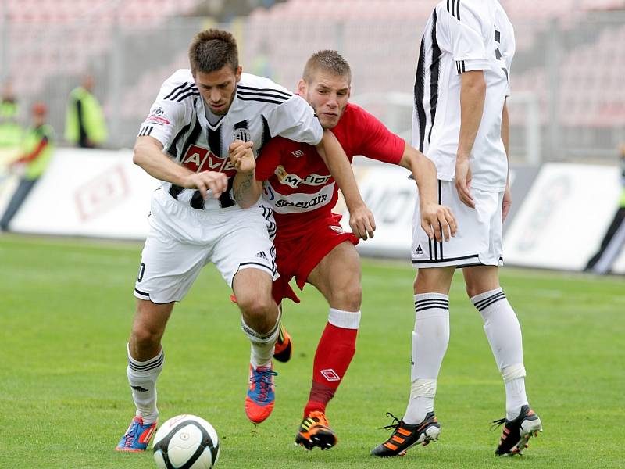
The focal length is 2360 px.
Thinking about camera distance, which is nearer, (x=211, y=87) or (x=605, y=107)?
(x=211, y=87)

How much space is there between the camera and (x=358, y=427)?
1262 cm

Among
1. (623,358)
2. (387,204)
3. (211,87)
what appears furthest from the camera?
(387,204)

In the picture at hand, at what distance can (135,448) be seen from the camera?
11.3 metres

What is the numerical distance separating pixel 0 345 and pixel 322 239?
5.78 m

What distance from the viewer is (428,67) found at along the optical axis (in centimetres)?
1172

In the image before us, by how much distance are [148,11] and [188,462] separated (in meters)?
41.9

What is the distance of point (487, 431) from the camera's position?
12.5 metres

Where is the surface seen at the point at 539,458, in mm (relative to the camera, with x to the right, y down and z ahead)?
(1055, 1040, 10977)

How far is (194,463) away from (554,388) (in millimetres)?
5846

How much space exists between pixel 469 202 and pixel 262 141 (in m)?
1.21

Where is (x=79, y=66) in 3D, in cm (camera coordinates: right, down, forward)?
(-438, -316, 4437)

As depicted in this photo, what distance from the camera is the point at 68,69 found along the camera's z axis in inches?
1784

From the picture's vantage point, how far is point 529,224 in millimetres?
29906

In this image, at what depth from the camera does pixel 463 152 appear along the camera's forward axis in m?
11.1

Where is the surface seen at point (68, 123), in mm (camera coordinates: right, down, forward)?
(-4595, -2095, 44437)

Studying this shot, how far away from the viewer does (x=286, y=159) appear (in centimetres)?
1220

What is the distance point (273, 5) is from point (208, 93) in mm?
40530

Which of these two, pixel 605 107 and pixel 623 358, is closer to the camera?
pixel 623 358

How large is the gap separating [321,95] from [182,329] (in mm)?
8633

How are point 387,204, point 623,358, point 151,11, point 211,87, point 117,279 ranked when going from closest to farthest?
point 211,87 < point 623,358 < point 117,279 < point 387,204 < point 151,11

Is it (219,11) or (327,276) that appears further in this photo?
(219,11)

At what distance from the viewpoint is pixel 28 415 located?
41.5ft
